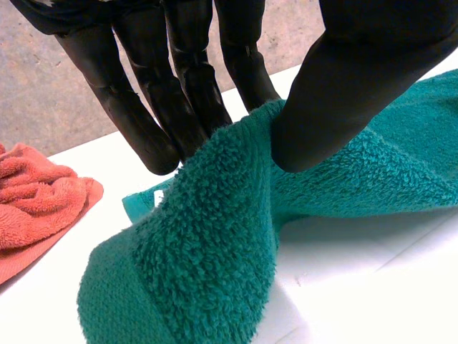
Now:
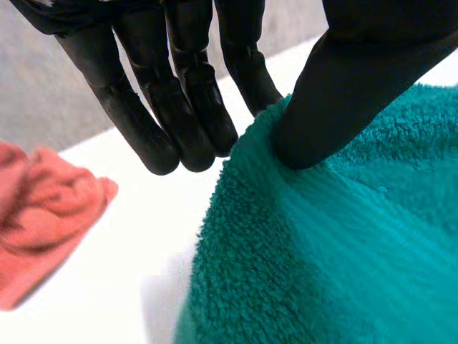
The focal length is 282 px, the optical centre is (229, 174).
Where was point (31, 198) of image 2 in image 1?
[2, 194]
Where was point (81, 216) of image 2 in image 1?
[57, 216]
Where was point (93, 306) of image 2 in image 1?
[57, 318]
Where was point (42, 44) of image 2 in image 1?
[37, 43]
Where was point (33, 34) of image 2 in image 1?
[29, 33]
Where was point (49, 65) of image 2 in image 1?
[42, 65]
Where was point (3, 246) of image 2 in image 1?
out of view
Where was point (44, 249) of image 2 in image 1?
[10, 251]
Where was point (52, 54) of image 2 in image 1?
[47, 55]
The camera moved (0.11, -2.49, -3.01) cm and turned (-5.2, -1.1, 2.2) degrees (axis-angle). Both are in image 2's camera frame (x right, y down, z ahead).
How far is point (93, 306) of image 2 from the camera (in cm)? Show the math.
Same point in image 1: (57, 318)
Lens distortion: small
Corrected for the turn = (57, 318) rotated by (5.2, 1.1, -2.2) degrees = (76, 292)
Disparity in x = 76 - 93 = -17 px
Pixels from centre = 76 - 229 = -153 px
Depth = (focal length * move right - pixels from centre * move ahead) / disparity = (282 * 0.11 - (-153) * (-3.01)) / (-17) = (31.02 - 460.53) / (-17) = -429.51 / (-17) = 25.3 cm
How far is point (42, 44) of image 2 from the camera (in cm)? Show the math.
Same point in image 1: (37, 43)
Lens distortion: small
Corrected for the turn = (37, 43) rotated by (5.2, 1.1, -2.2) degrees = (31, 20)
Disparity in y = 20 - 44 = -24 px
Pixels from centre = 20 - 174 = -154 px
Depth = (focal length * move down - pixels from centre * move ahead) / disparity = (282 * (-2.49) - (-154) * (-3.01)) / (-24) = (-702.18 - 463.54) / (-24) = -1165.72 / (-24) = 48.6 cm
